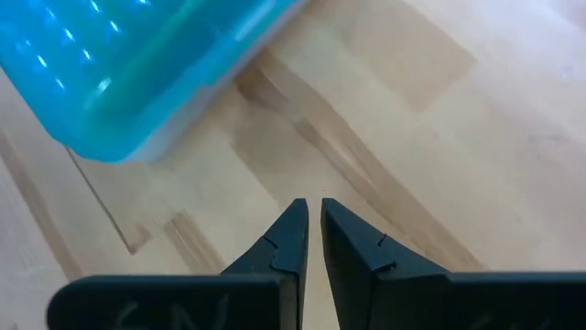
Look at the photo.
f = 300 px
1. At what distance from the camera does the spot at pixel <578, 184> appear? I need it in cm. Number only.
13.8
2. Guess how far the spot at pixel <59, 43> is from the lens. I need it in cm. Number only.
13.5
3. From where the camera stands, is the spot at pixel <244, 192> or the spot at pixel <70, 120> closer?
spot at pixel <70, 120>
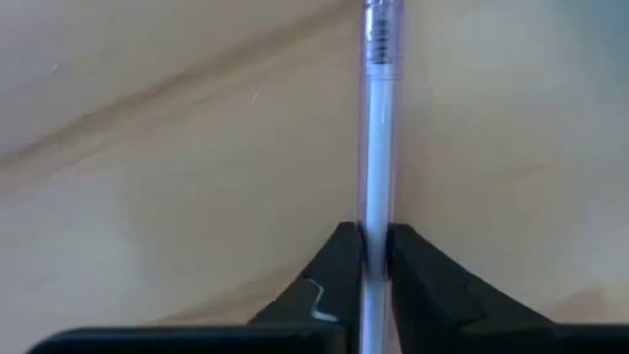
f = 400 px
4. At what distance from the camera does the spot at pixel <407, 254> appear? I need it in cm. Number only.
8.6
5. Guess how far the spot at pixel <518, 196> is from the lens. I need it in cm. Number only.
10.4
